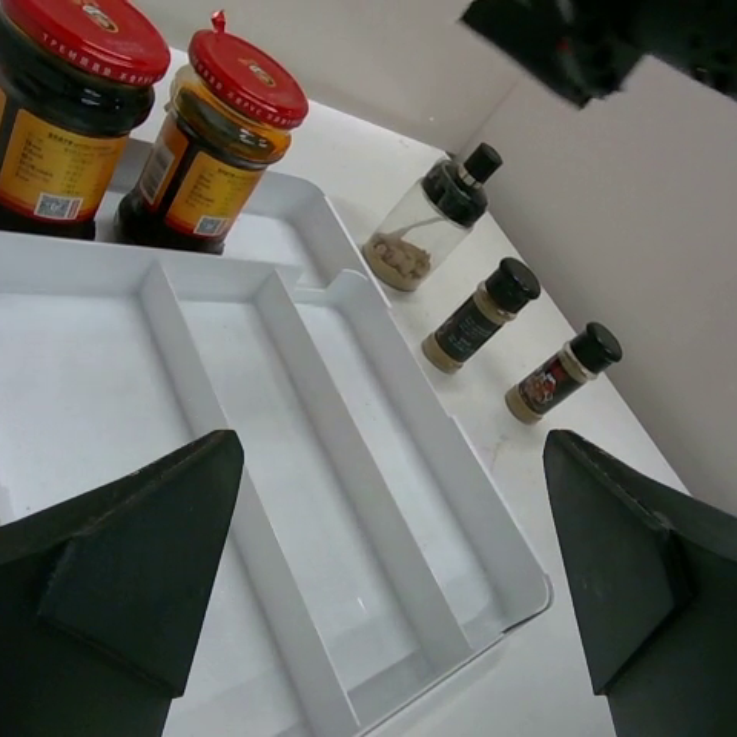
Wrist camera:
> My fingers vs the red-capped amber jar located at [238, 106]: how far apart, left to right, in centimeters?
left 7.9 cm
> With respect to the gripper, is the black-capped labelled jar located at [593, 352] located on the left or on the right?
right
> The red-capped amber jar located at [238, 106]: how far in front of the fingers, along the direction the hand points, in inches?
8.1 in
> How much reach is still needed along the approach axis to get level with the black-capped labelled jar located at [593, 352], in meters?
0.249 m
